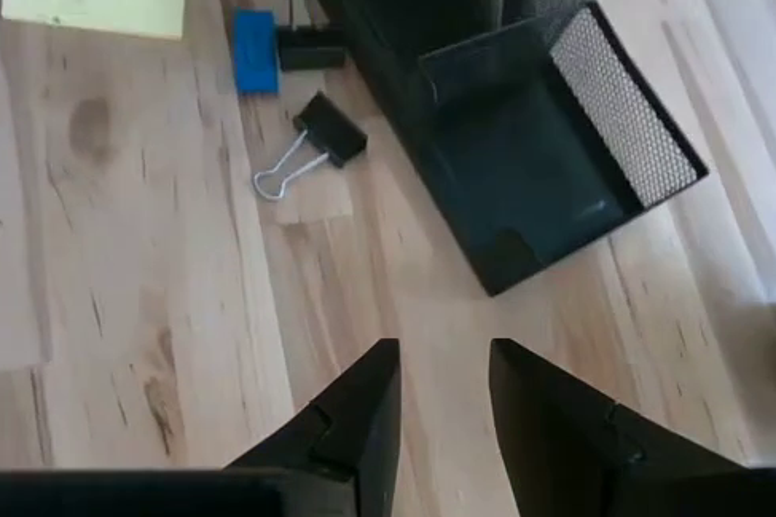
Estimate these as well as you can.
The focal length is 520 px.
Which direction, left or right, do you sweep the black binder clip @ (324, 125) to get it farther from the gripper, as the camera sees it?
Answer: Left
Assuming x increases rightward, does the black organizer @ (550, 150) have a smaller x-coordinate than the image's centre pixel?
Answer: No
During a right-to-left gripper sweep in the camera's view, is the black binder clip reached before or after the gripper's present spot?
Answer: After
Would it be wrong to say the part of the black organizer @ (550, 150) is in the left half of the picture?
Answer: Yes
